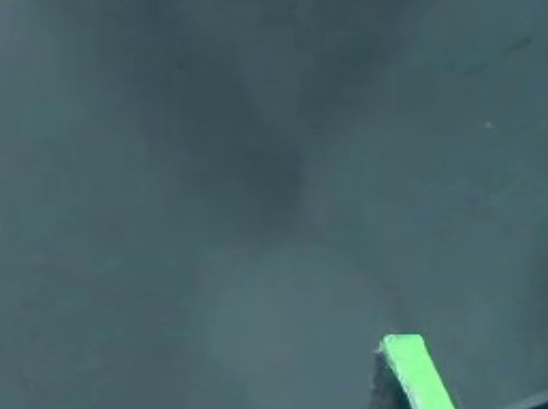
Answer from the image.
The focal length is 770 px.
the spot at <278, 286> range from camera - 28.7 cm
distance between the spot at <39, 177> and the spot at <337, 71> - 12.4 cm
the spot at <425, 286> depth - 29.8 cm
